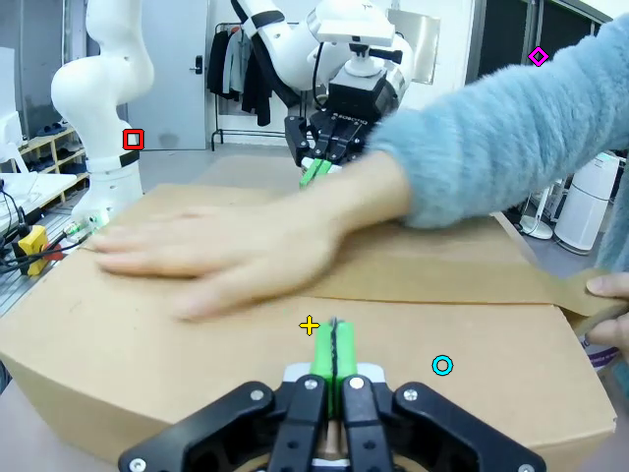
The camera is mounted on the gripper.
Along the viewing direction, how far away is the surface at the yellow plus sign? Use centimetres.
Approx. 17.5 cm.

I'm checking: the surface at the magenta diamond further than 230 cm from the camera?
Yes.

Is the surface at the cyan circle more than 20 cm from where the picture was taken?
No.

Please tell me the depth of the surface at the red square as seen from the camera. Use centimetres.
Approx. 61.4 cm.

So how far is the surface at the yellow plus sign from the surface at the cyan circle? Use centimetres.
Approx. 7.1 cm.

